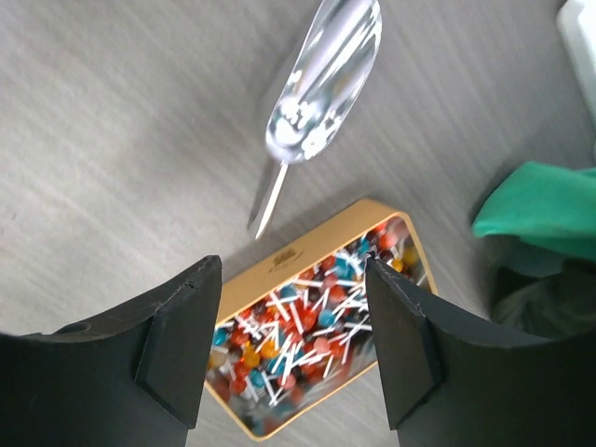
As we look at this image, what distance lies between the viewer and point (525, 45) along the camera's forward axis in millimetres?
330

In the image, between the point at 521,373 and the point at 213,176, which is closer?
the point at 521,373

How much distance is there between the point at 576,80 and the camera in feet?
1.185

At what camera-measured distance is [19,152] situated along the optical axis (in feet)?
0.743

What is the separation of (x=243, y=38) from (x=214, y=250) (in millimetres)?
156

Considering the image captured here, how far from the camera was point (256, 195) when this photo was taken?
0.935 ft

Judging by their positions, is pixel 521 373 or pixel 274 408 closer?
pixel 521 373

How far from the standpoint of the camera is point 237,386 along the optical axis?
30.9cm

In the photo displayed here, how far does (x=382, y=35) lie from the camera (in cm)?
28.4

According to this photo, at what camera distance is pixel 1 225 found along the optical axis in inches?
9.19

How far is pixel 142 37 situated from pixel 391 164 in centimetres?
21.1

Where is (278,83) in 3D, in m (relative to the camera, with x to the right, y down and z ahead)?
(-0.015, -0.103, 0.268)

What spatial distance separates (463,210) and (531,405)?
0.339 meters

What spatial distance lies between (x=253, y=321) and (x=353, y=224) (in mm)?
111

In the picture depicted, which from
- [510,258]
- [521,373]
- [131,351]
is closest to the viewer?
[521,373]

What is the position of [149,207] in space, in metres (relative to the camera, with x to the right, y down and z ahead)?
(-0.108, -0.011, 0.261)

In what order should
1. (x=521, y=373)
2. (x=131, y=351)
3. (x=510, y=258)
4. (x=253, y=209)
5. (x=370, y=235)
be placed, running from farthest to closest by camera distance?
(x=510, y=258)
(x=370, y=235)
(x=253, y=209)
(x=131, y=351)
(x=521, y=373)

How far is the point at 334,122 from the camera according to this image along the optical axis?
0.273 m

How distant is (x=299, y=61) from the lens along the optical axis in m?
0.257

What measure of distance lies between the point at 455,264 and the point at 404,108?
6.71 inches

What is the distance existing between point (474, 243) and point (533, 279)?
0.202 feet

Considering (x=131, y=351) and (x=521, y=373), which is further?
(x=131, y=351)

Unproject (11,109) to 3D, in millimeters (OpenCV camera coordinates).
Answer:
(-175, -69, 220)
